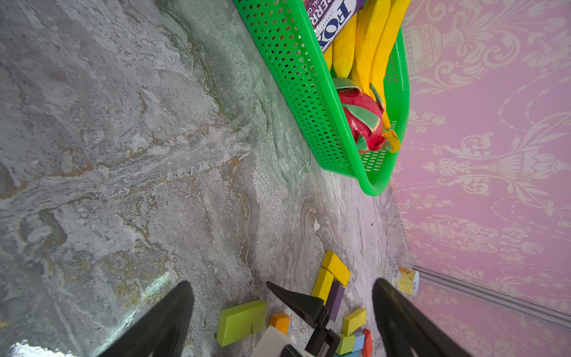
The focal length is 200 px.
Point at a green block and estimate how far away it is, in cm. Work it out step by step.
Location: (242, 319)
Edges: (217, 330), (267, 310)
Size in pixels = √((267 − 217)² + (330 − 310)²) = 54 px
Real size ≈ 6.3 cm
Distance from the camera = focal length × real size ÷ size in pixels = 200 × 6.3 ÷ 54 = 23.3 cm
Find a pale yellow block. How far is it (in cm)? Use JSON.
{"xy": [355, 319], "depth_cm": 44.8}
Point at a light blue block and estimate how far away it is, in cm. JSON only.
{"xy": [359, 336], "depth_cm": 46.3}
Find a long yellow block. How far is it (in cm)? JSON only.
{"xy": [332, 263], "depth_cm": 36.7}
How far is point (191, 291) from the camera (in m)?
0.095
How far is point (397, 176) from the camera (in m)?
0.598
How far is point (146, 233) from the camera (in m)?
0.175
